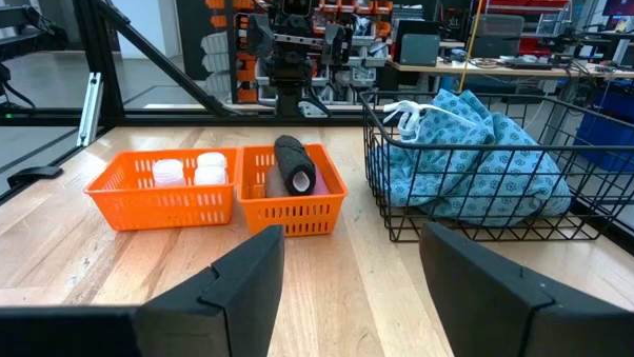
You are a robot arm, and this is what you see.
Q1. What depth would a depth sensor at the camera report for the spot at pixel column 195, row 54?
A1. around 3559 millimeters

Q2. Tell me how far it is between the spot at pixel column 369, row 230 and the spot at pixel column 419, row 275.
A2. around 83 millimeters

Q3. which is deeper the spot at pixel column 369, row 230 or the spot at pixel column 615, row 39
A3. the spot at pixel column 615, row 39

Q4. If you measured from the camera, how much farther would the spot at pixel column 230, row 81 be than the spot at pixel column 75, row 302?
A4. around 2491 millimeters

